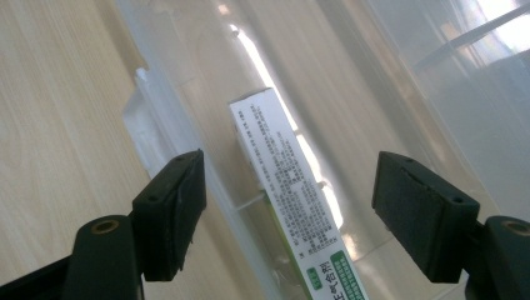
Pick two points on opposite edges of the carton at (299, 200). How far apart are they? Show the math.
True size ≈ 2.7 cm
Edge pixels: (275, 211), (321, 191)
Size in pixels = √((321 - 275)² + (211 - 191)²) = 50 px
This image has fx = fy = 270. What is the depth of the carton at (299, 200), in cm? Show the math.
Distance from the camera = focal length · true size / size in pixels = 270 · 2.7 / 50 = 14.6 cm
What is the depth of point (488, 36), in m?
0.286
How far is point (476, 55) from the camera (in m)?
0.282
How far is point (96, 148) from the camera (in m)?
0.239
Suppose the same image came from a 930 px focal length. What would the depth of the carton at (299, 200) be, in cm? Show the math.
Distance from the camera = focal length · true size / size in pixels = 930 · 2.7 / 50 = 50.2 cm
